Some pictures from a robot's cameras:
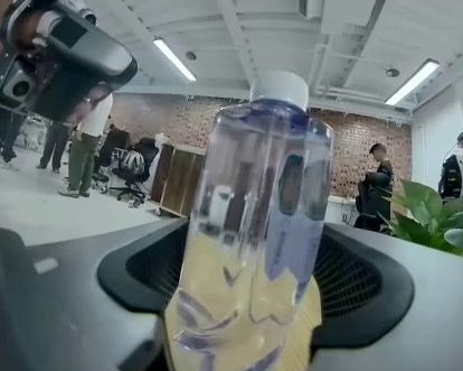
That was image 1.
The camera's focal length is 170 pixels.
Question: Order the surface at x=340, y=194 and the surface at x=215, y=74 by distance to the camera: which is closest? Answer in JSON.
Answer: {"result": "surface at x=340, y=194"}

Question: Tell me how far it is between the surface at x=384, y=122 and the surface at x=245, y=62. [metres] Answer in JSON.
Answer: {"result_m": 3.08}

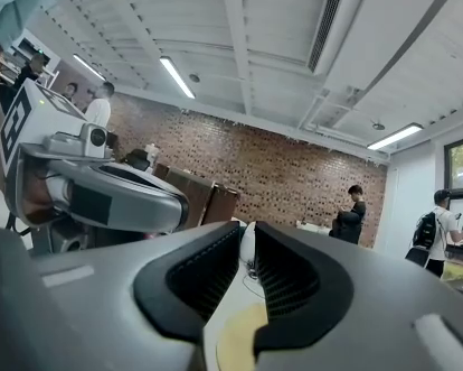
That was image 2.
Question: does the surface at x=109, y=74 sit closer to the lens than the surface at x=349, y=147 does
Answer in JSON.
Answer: {"result": false}

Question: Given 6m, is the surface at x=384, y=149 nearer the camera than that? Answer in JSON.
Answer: {"result": true}

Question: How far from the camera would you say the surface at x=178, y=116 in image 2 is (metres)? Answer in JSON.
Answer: {"result_m": 3.98}

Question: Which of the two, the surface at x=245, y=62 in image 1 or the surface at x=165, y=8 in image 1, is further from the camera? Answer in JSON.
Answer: {"result": "surface at x=245, y=62 in image 1"}

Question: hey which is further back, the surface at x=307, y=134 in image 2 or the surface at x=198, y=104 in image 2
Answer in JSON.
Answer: {"result": "surface at x=198, y=104 in image 2"}

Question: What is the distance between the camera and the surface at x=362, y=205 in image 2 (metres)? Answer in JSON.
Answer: {"result_m": 2.41}

